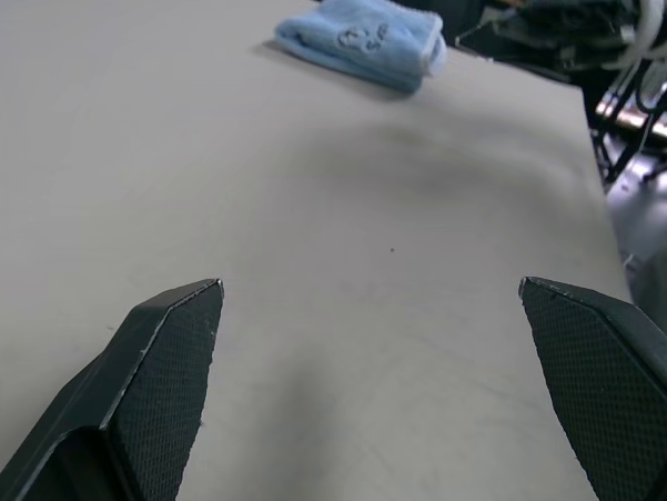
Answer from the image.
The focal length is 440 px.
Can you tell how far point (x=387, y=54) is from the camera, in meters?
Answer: 0.418 meters, roughly.
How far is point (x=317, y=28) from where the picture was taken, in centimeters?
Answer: Maybe 43.6 centimeters.
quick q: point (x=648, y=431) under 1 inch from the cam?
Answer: No
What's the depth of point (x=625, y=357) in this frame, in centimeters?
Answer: Close to 6.6 centimeters.
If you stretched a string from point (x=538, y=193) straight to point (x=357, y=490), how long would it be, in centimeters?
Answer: Straight line: 26.6 centimeters.
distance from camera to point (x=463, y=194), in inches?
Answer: Approximately 11.3 inches.
